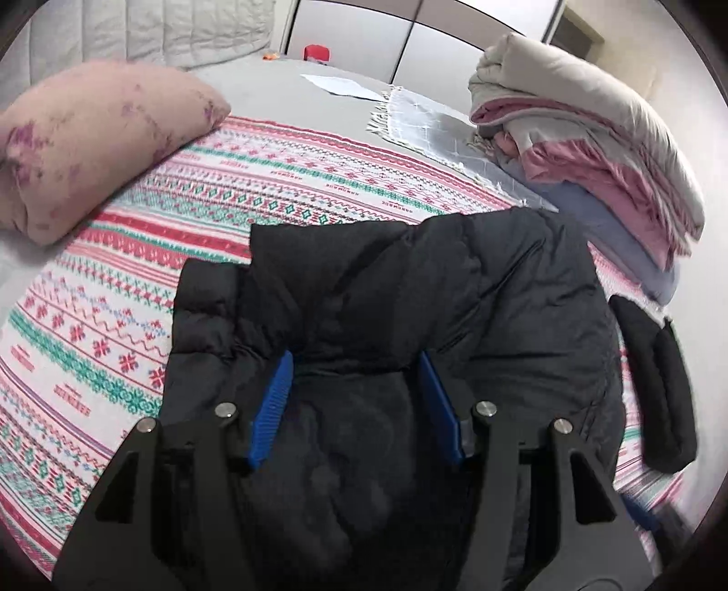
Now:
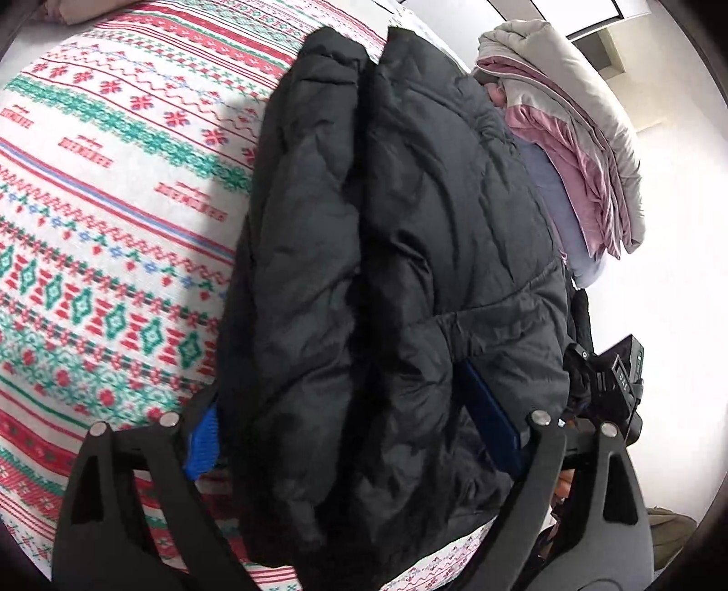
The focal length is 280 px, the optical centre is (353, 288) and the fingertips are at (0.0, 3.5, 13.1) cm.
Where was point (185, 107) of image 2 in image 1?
[134, 347]
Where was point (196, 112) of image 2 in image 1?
[143, 351]
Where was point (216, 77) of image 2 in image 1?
[157, 301]
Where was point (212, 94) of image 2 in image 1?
[154, 325]
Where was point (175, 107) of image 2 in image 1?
[126, 348]
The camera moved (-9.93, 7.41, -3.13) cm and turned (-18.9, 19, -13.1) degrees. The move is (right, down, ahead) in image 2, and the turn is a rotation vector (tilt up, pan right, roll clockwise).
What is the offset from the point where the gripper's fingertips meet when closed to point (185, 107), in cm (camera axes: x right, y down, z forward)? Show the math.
In image 1: (134, 347)
Lens distortion: too large to triangulate
Depth ≈ 12.5 cm
Right of the camera ≈ -10.6 cm
Down from the camera ≈ -11.5 cm
Offset = (right, down, depth) - fingertips = (-10.6, -11.5, 12.5) - (0.0, 3.5, 13.1) = (-10.6, -15.0, -0.6) cm
Would closing now pinch that exact spot? no
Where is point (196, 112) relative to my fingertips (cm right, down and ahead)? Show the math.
In image 1: (143, 351)
Lens distortion: too large to triangulate
Depth ≈ 13.0 cm
Right of the camera ≈ -9.9 cm
Down from the camera ≈ -11.2 cm
Offset = (right, down, depth) - fingertips = (-9.9, -11.2, 13.0) - (0.0, 3.5, 13.1) = (-9.9, -14.7, -0.1) cm
Would closing now pinch that exact spot? no
